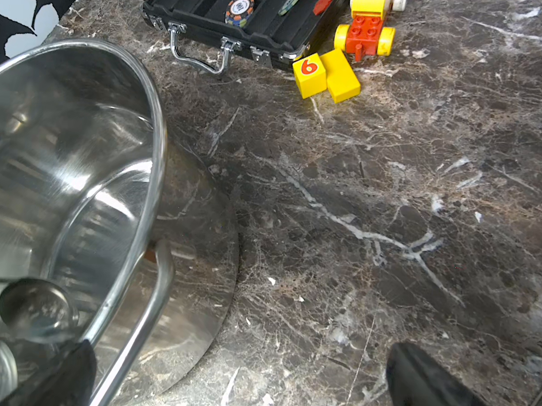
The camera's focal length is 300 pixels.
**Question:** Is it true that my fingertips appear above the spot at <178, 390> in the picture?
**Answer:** Yes.

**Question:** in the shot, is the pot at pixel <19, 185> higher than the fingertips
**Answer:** Yes.

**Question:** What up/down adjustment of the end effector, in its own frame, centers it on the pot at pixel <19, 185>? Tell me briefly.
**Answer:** Move the gripper 5.2 cm down.

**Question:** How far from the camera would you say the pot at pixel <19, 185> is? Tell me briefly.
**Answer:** The camera is 30.7 cm from the pot at pixel <19, 185>.

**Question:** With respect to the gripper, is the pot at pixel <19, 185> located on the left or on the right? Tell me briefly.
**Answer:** Pretty sure it's left.

